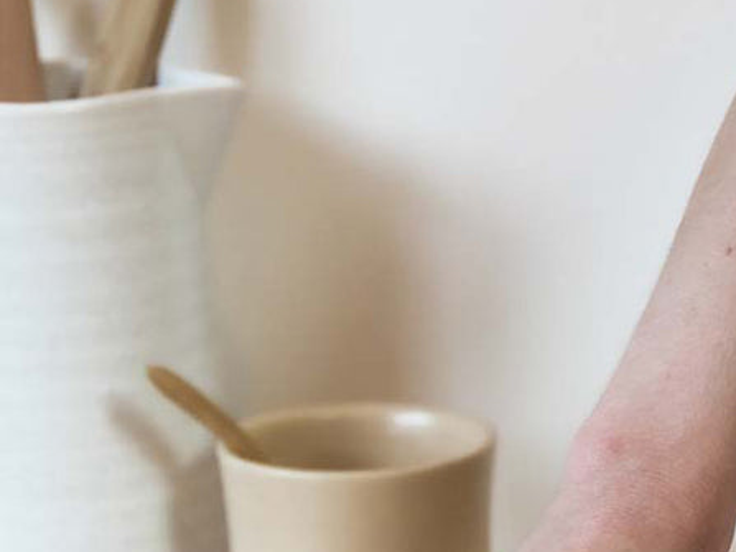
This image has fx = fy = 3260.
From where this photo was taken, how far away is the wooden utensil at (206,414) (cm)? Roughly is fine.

121

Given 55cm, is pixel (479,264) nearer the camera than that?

no

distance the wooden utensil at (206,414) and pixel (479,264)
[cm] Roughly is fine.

15

